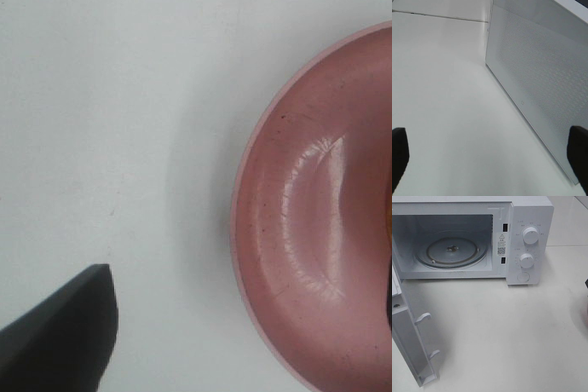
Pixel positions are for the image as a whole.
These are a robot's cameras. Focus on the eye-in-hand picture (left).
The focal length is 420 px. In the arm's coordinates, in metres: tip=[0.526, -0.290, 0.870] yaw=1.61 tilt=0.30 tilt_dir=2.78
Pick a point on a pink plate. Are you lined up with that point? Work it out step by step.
Pink plate: pixel (312, 211)
Going straight down, the gripper lands at: (213, 213)
Offset right in the picture: about 0.055 m
Offset up in the picture: about 0.003 m
Picture right, in the arm's axes = (cos(yaw), sin(yaw)) = (cos(1.61), sin(1.61)) = (-0.039, 0.999)
Picture up, in the arm's axes = (-sin(yaw), cos(yaw)) = (-0.999, -0.039)
Move = offset right * picture right + offset up * picture up = 0.055 * (-0.039, 0.999) + 0.003 * (-0.999, -0.039) = (-0.005, 0.055) m
Goal = tip + move = (0.526, -0.290) + (-0.005, 0.055) = (0.521, -0.235) m
Length of the move = sqrt((-0.005)^2 + 0.055^2) = 0.055 m
Lined up (within 0.02 m)? 0.055 >= 0.02, so no
